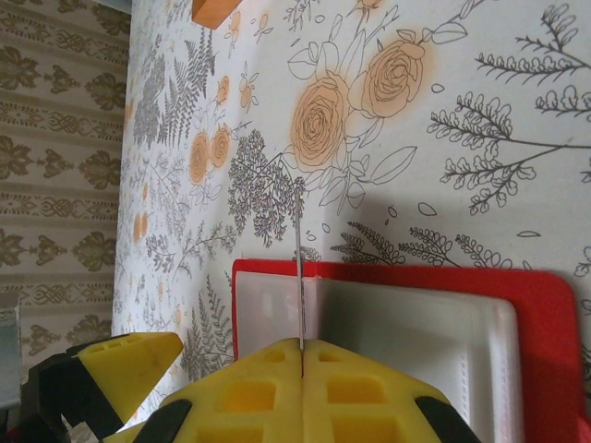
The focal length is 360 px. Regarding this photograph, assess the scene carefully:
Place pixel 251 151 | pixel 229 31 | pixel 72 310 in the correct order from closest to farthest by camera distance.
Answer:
pixel 251 151, pixel 229 31, pixel 72 310

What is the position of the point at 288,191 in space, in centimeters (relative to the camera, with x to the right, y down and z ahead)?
(-0.5, -1.4, 17.2)

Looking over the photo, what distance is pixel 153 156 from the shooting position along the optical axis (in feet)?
1.30

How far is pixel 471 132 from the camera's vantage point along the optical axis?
0.325 feet

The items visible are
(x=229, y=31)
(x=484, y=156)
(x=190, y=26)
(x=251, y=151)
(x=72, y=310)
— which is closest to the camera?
(x=484, y=156)

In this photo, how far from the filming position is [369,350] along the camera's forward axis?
4.48 inches

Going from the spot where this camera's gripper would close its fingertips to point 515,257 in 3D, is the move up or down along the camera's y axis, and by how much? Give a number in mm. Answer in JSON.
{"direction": "up", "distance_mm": 27}

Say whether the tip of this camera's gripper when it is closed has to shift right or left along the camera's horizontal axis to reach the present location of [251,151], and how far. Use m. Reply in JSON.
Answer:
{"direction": "left", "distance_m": 0.028}

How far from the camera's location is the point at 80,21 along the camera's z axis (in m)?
0.62

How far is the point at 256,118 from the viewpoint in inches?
7.99

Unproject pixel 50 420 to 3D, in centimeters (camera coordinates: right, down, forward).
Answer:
(-12.5, 10.0, 17.9)

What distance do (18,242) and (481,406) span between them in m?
0.67

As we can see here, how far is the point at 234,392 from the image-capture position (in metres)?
0.07

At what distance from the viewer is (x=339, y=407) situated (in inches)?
2.38

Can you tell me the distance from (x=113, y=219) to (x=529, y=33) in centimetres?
66.9

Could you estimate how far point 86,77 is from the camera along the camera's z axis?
618 millimetres

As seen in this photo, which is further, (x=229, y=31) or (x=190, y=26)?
(x=190, y=26)

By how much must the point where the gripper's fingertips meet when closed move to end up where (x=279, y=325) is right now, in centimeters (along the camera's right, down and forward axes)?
(-0.9, 0.7, 5.3)

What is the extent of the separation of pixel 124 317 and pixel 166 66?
321mm

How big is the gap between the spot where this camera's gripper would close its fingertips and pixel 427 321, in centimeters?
3.4

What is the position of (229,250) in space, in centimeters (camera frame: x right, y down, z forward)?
(-4.2, 1.8, 22.1)

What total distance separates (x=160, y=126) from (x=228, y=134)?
0.602ft

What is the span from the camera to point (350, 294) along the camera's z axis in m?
0.12

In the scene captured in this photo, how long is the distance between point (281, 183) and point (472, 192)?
0.10 m

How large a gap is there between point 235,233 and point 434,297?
14.3cm

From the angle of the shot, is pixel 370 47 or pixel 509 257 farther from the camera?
pixel 370 47

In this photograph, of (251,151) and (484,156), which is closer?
(484,156)
